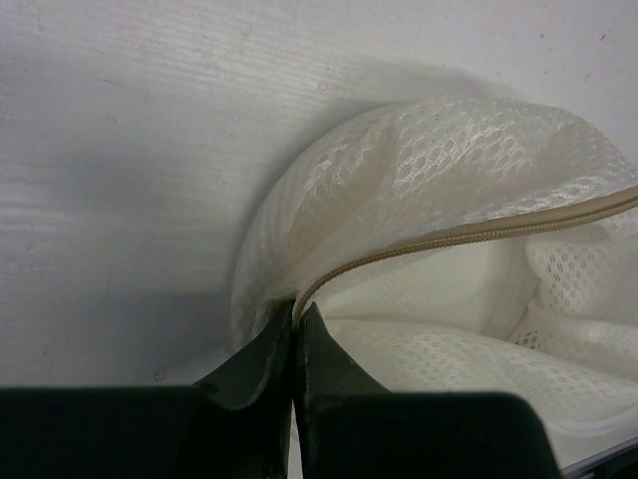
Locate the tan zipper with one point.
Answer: (449, 239)
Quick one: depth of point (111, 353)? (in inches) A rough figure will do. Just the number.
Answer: 5
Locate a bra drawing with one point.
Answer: Not in frame.
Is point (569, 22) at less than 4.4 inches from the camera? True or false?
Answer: False.
